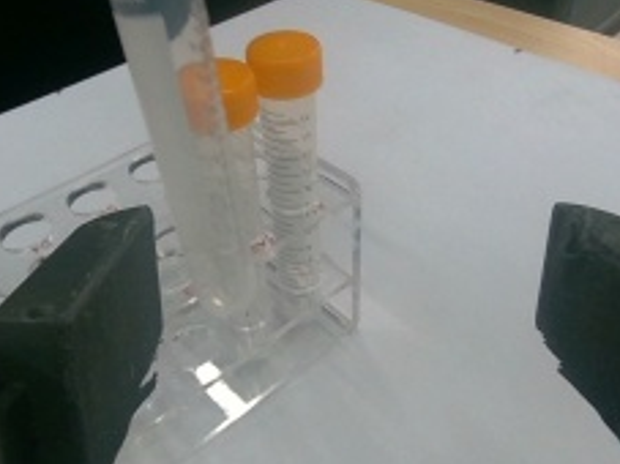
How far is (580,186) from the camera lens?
0.991 feet

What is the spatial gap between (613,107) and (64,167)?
322mm

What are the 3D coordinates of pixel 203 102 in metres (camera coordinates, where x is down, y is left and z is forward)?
(-0.025, 0.021, 0.116)

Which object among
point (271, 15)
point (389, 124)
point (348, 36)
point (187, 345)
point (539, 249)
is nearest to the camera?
point (187, 345)

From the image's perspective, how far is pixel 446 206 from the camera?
29.6cm

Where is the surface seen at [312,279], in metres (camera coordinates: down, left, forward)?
(0.017, -0.001, 0.211)

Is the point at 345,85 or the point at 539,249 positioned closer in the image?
the point at 539,249

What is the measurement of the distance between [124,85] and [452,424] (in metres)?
0.31

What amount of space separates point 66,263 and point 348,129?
28.3 cm

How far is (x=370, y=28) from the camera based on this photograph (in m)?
0.46

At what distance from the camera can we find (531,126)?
34.4 centimetres

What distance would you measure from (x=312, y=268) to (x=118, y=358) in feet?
0.42

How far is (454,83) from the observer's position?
386 mm

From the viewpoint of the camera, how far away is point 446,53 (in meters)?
0.42

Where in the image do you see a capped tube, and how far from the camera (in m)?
(290,176), 0.184 m

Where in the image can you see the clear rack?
(192, 388)

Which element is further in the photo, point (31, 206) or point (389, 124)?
point (389, 124)

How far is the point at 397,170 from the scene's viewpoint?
1.049 ft

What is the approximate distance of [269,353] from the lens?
8.90 inches
